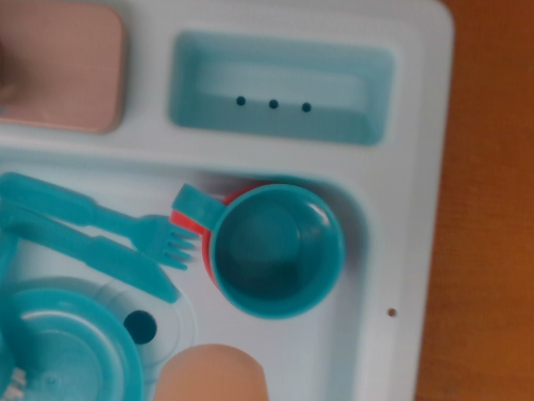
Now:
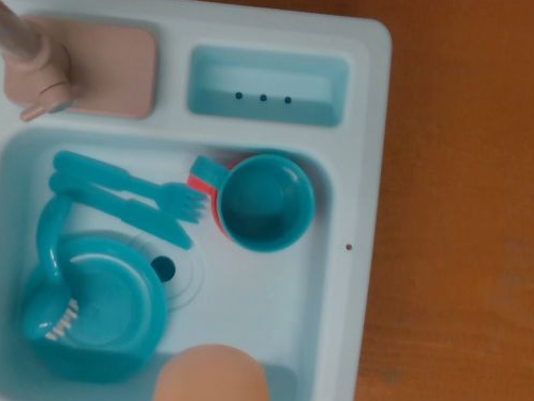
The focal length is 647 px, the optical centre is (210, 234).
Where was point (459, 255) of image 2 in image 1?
[523, 308]
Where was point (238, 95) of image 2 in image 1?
[240, 100]
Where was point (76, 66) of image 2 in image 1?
[10, 59]
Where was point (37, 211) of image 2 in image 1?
out of view
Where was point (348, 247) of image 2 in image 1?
[391, 312]
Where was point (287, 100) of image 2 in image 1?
[306, 108]
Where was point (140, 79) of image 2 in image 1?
[102, 78]
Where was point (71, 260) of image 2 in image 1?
[19, 316]
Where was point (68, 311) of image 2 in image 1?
[11, 387]
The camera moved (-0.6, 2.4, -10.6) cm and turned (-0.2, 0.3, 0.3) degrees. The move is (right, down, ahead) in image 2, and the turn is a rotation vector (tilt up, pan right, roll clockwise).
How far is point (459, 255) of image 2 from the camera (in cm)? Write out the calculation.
Same point in image 1: (523, 308)
Lens distortion: small
With the camera's turn undone = (523, 308) rotated by (0.2, -0.3, -0.3) degrees = (519, 304)
Disparity in x = 519 - 459 = 60 px
Pixels from centre = 519 - 210 = 309 px
Depth = (focal length * move right - pixels from centre * move ahead) / disparity = (647 * (-0.6) - 309 * (-10.6)) / 60 = (-388.2 - (-3275.4)) / 60 = 2887.2 / 60 = 48.1 cm
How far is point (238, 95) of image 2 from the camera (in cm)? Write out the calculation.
Same point in image 1: (240, 100)
Lens distortion: small
With the camera's turn undone = (240, 100) rotated by (0.2, -0.3, -0.3) degrees = (236, 98)
Disparity in y = 98 - 95 = 3 px, too small to triangulate
Depth ≈ 42.1 cm
